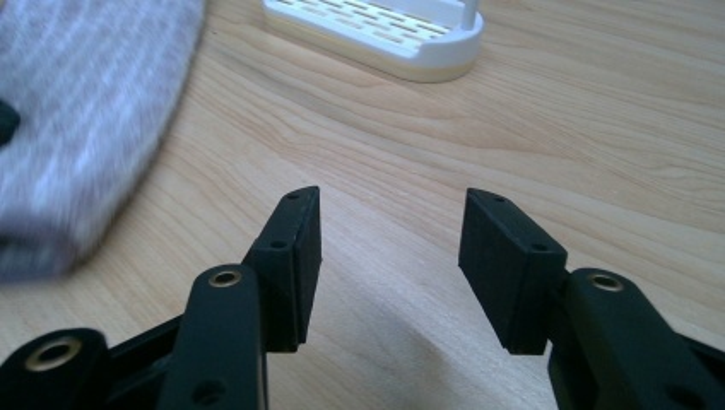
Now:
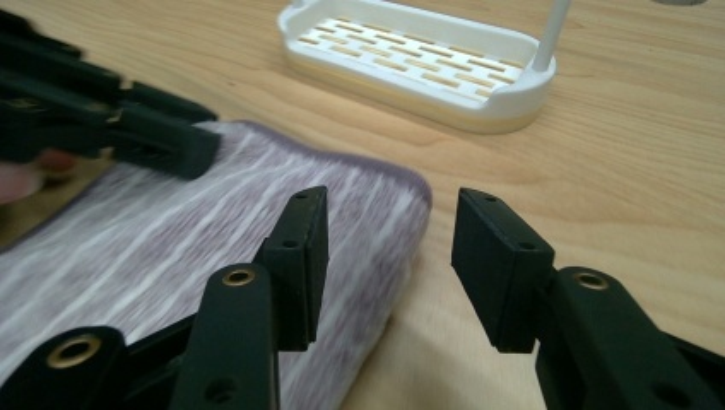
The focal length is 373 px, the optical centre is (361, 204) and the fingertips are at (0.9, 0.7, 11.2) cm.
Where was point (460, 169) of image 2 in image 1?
[390, 105]
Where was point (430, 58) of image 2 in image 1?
[384, 21]
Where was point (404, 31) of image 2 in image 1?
[368, 1]
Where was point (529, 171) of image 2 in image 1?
[447, 110]
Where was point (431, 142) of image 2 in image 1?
[371, 85]
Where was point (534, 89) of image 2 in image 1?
[458, 43]
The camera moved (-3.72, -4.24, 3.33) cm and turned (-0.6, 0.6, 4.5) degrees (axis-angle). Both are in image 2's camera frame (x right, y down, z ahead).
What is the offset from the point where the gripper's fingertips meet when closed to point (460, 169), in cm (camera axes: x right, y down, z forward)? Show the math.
Match in image 1: (390, 105)
Lens distortion: small
With the camera's turn undone = (390, 105) rotated by (0.6, -0.6, -4.5) degrees = (378, 99)
Shift in x = 378 - 460 = -82 px
Pixels from centre = 378 - 361 = 17 px
Depth = (focal length × move right - pixels from centre × move ahead) / shift = (373 × (-3.72) - 17 × 3.33) / (-82) = (-1387.56 - 56.61) / (-82) = -1444.17 / (-82) = 17.6 cm
Right of the camera = (x - centre x) × depth / focal length = (460 - 361) × 17.6 / 373 = 4.7 cm
Down from the camera = (y - centre y) × depth / focal length = (169 - 204) × 17.6 / 373 = -1.7 cm
Offset = (right, down, depth) - fingertips = (4.7, -1.7, 17.6) - (0.9, 0.7, 11.2) = (3.8, -2.4, 6.4) cm
Between the fingers? no
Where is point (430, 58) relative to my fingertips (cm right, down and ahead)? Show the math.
Match in image 1: (384, 21)
Lens distortion: small
With the camera's turn undone = (384, 21) rotated by (0.6, -0.6, -4.5) degrees = (366, 15)
Shift in x = 366 - 430 = -64 px
Pixels from centre = 366 - 361 = 5 px
Depth = (focal length × move right - pixels from centre × move ahead) / shift = (373 × (-3.72) - 5 × 3.33) / (-64) = (-1387.56 - 16.65) / (-64) = -1404.21 / (-64) = 21.9 cm
Right of the camera = (x - centre x) × depth / focal length = (430 - 361) × 21.9 / 373 = 4.1 cm
Down from the camera = (y - centre y) × depth / focal length = (58 - 204) × 21.9 / 373 = -8.6 cm
Offset = (right, down, depth) - fingertips = (4.1, -8.6, 21.9) - (0.9, 0.7, 11.2) = (3.2, -9.3, 10.7) cm
Between the fingers? no
